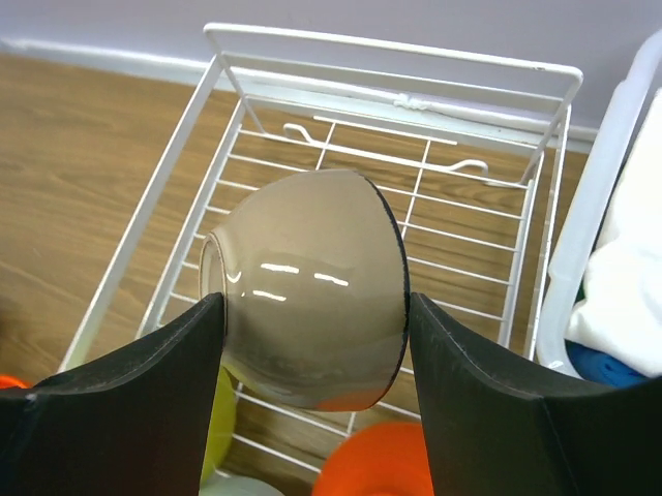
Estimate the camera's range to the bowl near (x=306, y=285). Approximately 0.141m.
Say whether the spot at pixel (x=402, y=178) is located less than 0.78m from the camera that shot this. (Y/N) Y.
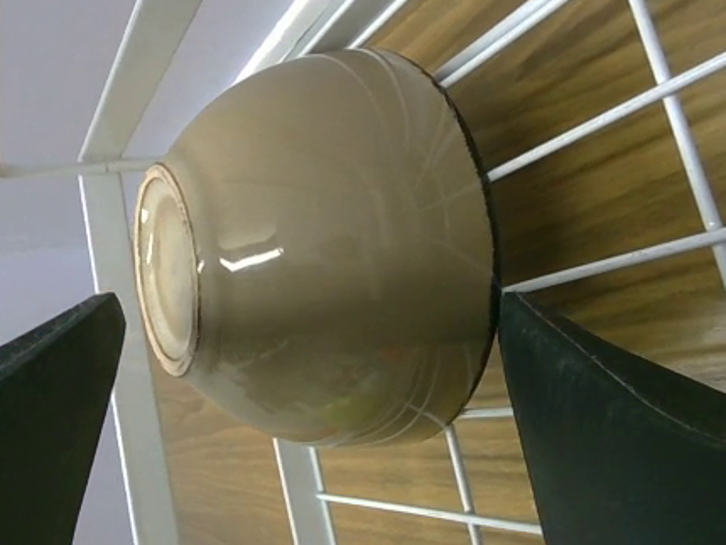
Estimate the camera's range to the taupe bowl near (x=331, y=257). Approximately 0.129m.
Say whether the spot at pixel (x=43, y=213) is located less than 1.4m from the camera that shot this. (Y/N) Y.
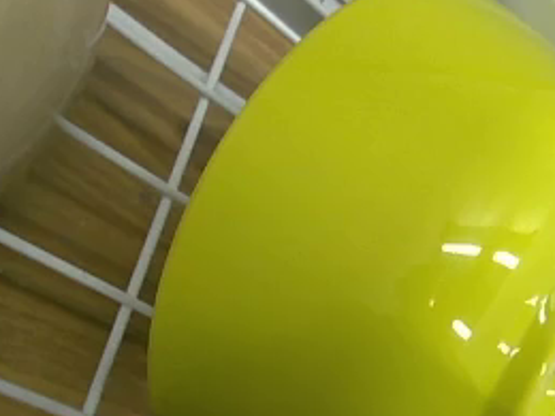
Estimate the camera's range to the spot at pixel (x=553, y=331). Approximately 0.125m.
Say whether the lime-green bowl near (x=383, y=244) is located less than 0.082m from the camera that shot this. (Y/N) N.
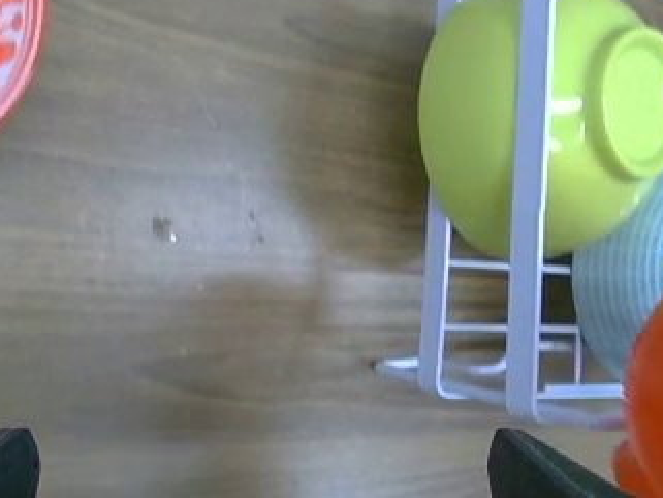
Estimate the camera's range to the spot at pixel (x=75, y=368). Approximately 0.304m.
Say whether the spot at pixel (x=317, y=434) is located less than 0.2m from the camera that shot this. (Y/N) N.
